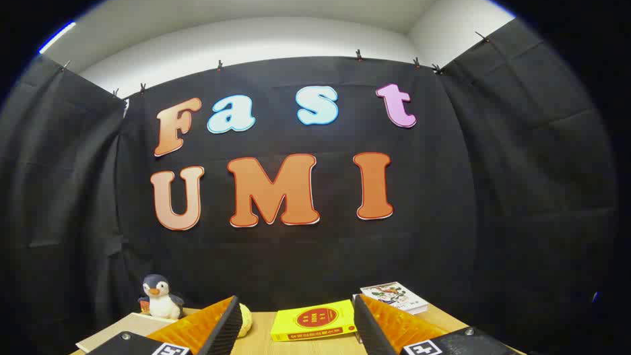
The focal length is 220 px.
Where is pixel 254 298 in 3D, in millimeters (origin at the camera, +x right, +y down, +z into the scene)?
(-258, 585, 785)

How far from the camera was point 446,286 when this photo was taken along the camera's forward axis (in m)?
0.817

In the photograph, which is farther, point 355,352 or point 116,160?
point 116,160

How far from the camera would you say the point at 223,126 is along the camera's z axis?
0.957 metres

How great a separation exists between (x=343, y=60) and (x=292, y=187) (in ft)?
2.871

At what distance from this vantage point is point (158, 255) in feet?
2.660

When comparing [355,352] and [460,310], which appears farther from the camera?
[460,310]

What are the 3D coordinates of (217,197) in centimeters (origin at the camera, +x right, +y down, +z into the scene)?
(-42.0, 8.7, 87.9)

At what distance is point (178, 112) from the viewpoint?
0.982m

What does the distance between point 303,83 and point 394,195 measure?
745mm

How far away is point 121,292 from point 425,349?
50.32 inches

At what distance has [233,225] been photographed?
0.851 metres

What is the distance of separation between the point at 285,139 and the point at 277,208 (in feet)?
1.131

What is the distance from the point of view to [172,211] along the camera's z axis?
2.815 feet

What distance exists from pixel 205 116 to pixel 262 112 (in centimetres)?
30.2

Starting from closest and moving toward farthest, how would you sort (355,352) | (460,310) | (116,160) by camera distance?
(355,352), (460,310), (116,160)

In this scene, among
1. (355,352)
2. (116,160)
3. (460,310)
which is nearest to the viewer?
(355,352)

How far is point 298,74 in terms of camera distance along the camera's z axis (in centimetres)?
104.0

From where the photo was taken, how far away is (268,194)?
88.4 cm

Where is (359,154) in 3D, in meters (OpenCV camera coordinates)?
(0.192, -0.117, 0.941)

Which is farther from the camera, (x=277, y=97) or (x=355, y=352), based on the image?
(x=277, y=97)

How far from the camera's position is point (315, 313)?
577 millimetres

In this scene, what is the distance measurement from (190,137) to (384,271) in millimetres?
1146
